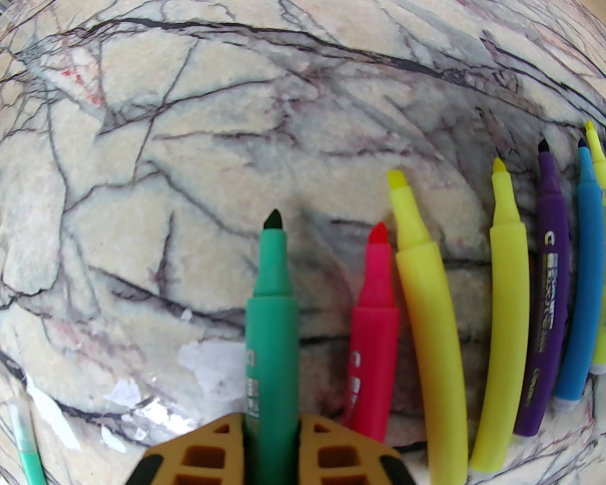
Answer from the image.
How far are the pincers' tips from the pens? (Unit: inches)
2.1 inches.
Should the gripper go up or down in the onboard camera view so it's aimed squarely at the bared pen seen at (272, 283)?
Up.
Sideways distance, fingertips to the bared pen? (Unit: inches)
Left 0.1 inches.
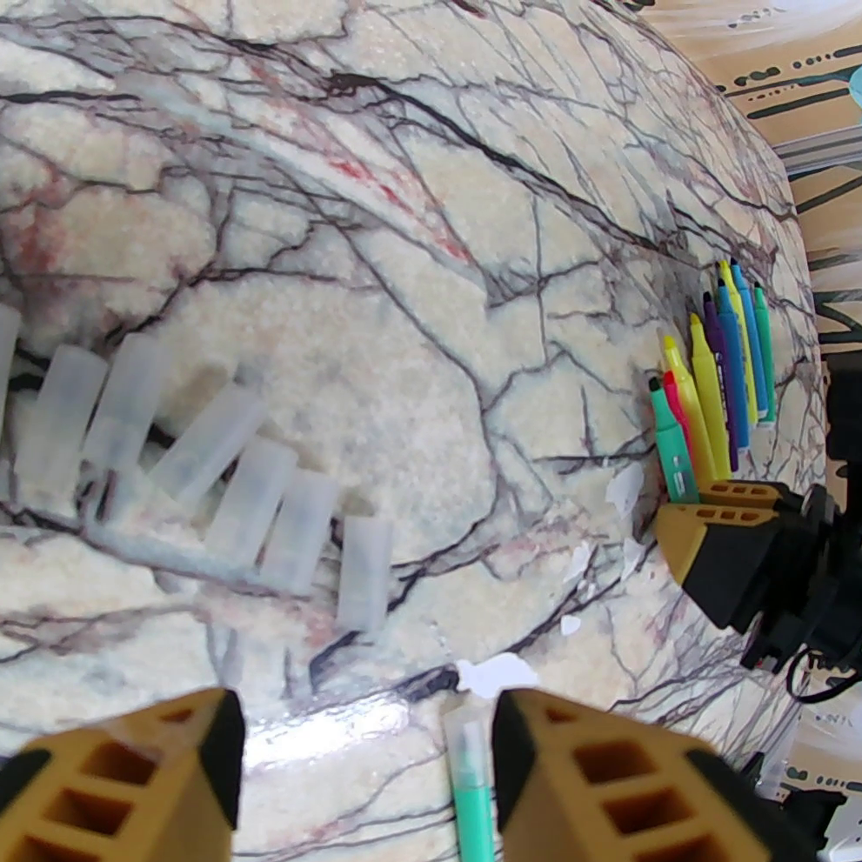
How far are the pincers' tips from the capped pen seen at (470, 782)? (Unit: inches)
6.0 inches.
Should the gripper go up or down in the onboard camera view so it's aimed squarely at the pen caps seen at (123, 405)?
Up.
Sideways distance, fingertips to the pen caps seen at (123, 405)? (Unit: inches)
Left 2.2 inches.
